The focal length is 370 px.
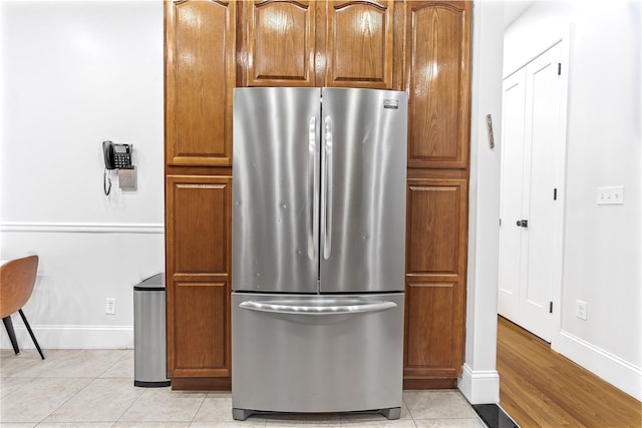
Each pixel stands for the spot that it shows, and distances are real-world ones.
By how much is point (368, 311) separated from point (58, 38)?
3.04 meters

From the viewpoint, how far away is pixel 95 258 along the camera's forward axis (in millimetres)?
2881

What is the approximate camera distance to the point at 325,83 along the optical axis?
217 centimetres

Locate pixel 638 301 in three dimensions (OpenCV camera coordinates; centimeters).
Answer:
(189, 52, 220)

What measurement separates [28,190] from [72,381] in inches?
58.8

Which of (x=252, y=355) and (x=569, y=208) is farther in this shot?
(x=569, y=208)

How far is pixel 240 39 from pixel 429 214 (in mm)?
1522

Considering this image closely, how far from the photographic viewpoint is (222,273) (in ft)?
7.08

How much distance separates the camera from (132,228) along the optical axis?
9.39ft

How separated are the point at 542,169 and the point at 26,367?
13.9 ft

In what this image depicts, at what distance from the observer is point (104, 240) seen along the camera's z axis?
2.88 m

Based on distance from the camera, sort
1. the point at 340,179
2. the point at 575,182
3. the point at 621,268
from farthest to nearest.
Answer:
the point at 575,182 > the point at 621,268 > the point at 340,179

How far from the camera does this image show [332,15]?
2133 mm

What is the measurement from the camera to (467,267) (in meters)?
2.20

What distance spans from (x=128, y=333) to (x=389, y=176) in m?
2.39

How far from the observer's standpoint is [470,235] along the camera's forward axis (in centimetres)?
217

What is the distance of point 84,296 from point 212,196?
1.61m

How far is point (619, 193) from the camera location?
2324mm

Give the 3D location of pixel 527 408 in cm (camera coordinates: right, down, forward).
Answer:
(116, 110, 208)

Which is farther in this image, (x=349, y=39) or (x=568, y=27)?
(x=568, y=27)

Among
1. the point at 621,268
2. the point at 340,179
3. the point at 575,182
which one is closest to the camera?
the point at 340,179

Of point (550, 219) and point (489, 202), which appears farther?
point (550, 219)

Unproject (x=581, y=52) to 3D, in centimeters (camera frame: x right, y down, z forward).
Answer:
(191, -119, 271)
